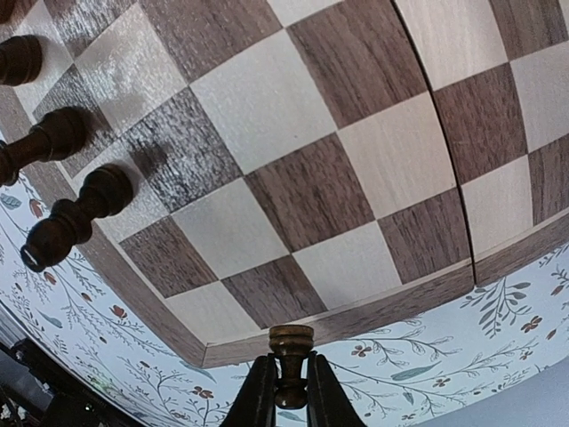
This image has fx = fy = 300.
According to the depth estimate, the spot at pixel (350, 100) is 7 cm from the camera.
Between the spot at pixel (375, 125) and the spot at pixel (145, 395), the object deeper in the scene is the spot at pixel (145, 395).
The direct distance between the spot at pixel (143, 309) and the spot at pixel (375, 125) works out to 12 cm.
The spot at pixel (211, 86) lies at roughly 8 cm from the camera.
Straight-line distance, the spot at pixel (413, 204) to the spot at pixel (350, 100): 4 cm.
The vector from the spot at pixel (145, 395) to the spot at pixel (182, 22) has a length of 29 cm.
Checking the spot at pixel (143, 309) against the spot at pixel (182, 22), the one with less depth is the spot at pixel (182, 22).
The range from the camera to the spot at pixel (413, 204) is 9 cm.
